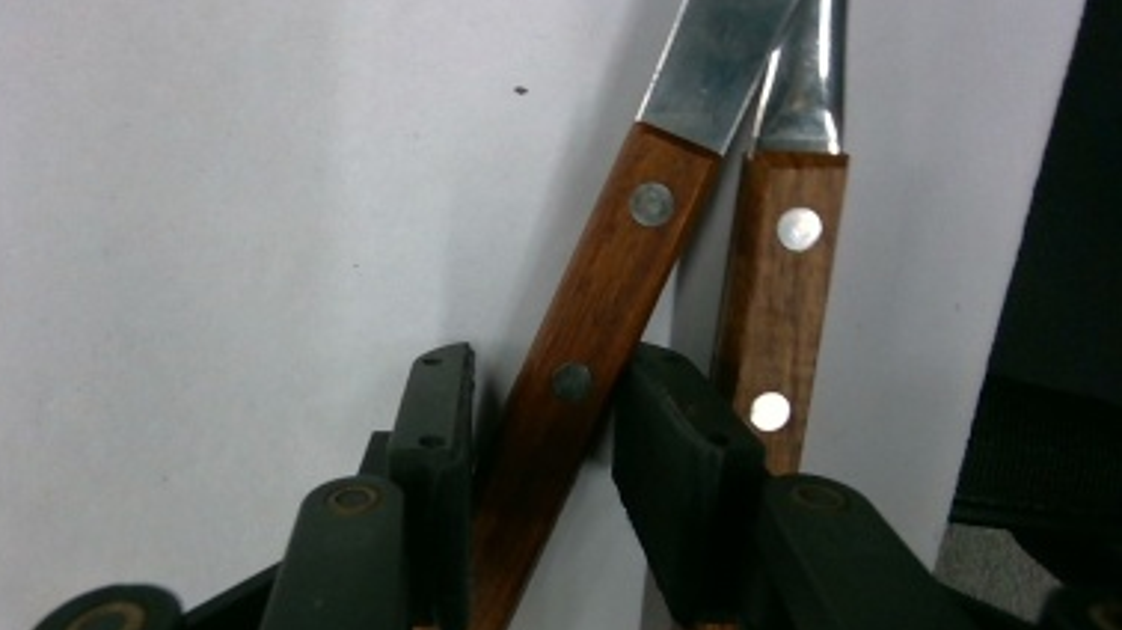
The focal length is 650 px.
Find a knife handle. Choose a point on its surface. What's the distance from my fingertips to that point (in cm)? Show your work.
Where the fingertips would meet: pixel (547, 393), depth: about 11.4 cm
Knife handle: pixel (642, 221), depth: about 9.6 cm
Forward = object depth - fingertip depth = 9.6 - 11.4 = -1.8 cm
Right of the fingertips: about 1.3 cm
Down from the fingertips: about -2.7 cm
Total distance = sqrt(forward^2 + right^2 + down^2) = sqrt((-1.8)^2 + 1.3^2 + (-2.7)^2) = 3.5 cm
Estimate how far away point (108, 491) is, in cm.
11.7
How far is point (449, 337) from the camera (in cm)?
10.9
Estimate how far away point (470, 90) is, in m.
0.100
